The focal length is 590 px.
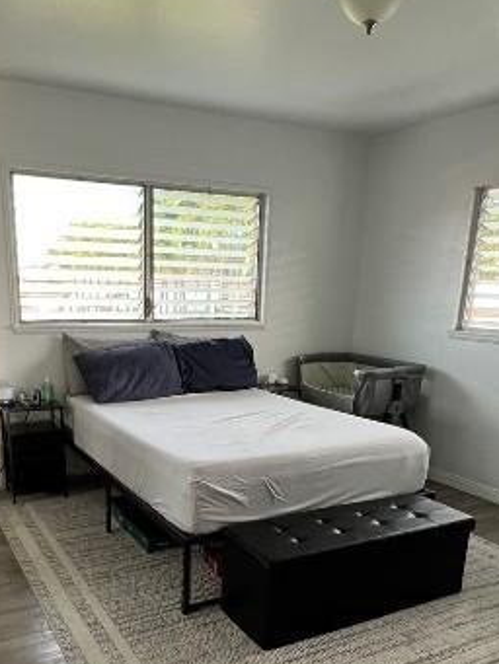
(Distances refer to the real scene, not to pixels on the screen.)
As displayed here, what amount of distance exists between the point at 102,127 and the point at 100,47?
2.82ft

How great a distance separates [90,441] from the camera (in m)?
3.43

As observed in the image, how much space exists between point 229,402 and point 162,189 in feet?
5.37

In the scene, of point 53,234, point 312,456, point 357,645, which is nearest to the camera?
point 357,645

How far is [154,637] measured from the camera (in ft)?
7.05

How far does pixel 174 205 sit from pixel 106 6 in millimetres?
1698

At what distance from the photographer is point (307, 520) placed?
250 centimetres

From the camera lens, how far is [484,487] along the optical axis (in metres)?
4.17

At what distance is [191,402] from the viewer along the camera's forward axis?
12.4 ft

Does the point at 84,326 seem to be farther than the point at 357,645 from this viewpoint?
Yes

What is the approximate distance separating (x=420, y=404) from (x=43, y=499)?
2915 millimetres

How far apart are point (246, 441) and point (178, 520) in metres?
0.55

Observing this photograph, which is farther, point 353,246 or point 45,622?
point 353,246

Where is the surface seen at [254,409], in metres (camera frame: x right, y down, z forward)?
(0.02, 0.51, 3.56)

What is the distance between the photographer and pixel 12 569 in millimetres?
2680

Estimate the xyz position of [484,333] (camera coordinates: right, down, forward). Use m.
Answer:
(1.58, 0.09, 4.28)

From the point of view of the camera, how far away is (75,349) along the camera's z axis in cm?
396

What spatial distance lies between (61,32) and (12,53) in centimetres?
46

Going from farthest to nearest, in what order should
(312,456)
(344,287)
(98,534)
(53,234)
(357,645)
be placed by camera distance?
1. (344,287)
2. (53,234)
3. (98,534)
4. (312,456)
5. (357,645)

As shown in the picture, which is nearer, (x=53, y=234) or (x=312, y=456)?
(x=312, y=456)

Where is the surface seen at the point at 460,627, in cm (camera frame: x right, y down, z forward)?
(91, 128, 237)

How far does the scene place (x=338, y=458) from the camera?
8.90 feet

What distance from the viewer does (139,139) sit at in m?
4.33
